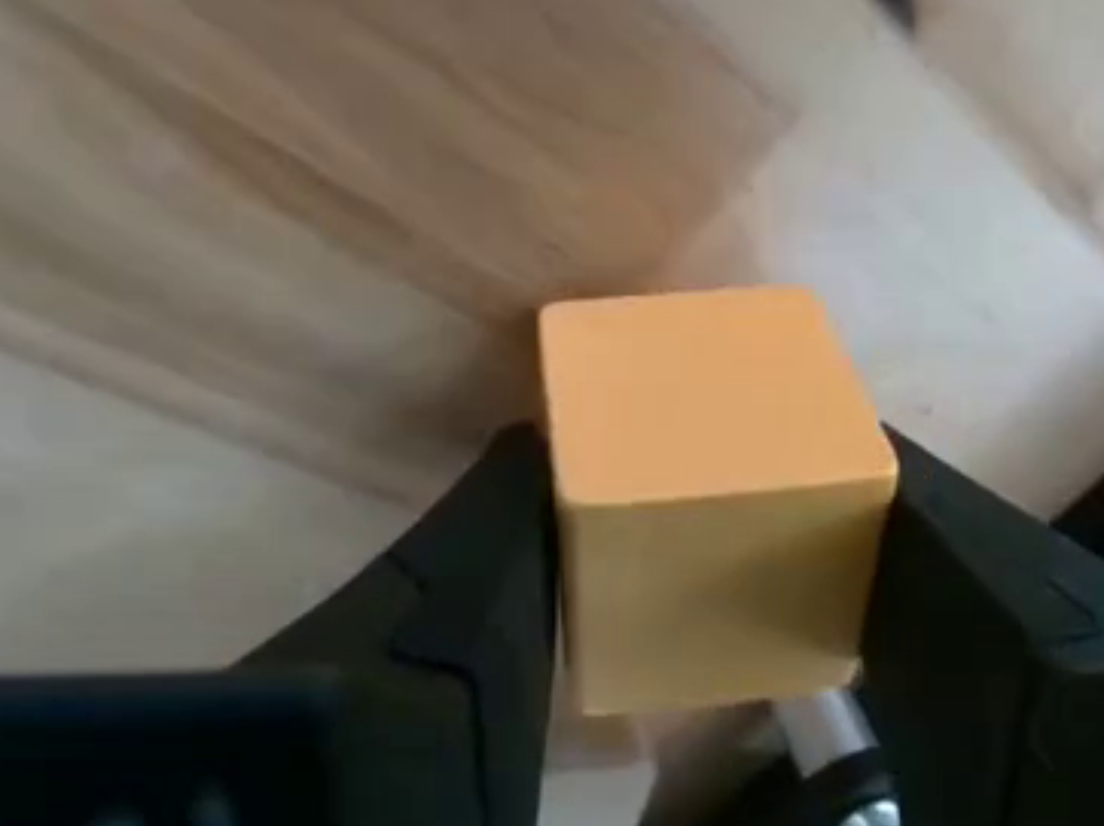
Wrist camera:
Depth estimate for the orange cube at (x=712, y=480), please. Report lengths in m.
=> approximately 0.088 meters
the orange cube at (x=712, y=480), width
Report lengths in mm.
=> approximately 29 millimeters
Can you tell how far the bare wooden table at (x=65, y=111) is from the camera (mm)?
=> approximately 84 millimeters
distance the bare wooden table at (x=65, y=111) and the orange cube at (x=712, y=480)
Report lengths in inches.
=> approximately 2.5 inches
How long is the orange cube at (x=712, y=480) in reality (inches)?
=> approximately 1.7 inches
